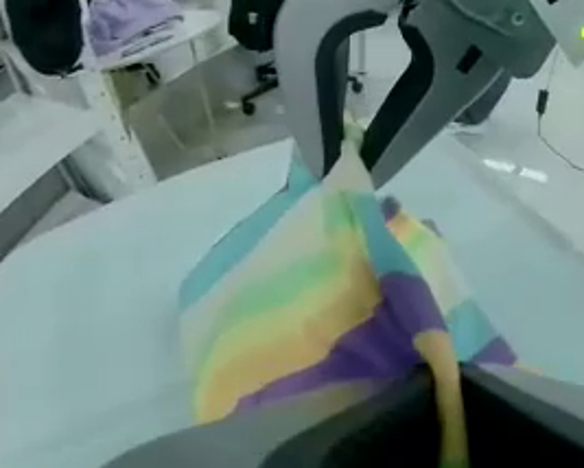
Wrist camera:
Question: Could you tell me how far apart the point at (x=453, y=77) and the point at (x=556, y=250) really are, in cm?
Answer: That's roughly 25.8cm.

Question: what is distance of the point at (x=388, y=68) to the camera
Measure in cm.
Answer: About 198.0cm.

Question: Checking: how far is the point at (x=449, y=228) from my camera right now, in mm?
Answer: The camera is 312mm from the point at (x=449, y=228).

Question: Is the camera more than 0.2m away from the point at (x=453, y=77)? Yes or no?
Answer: No.

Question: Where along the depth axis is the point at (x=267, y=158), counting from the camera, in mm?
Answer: Somewhere near 440mm.

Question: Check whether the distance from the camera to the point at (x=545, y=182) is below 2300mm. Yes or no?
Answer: Yes.

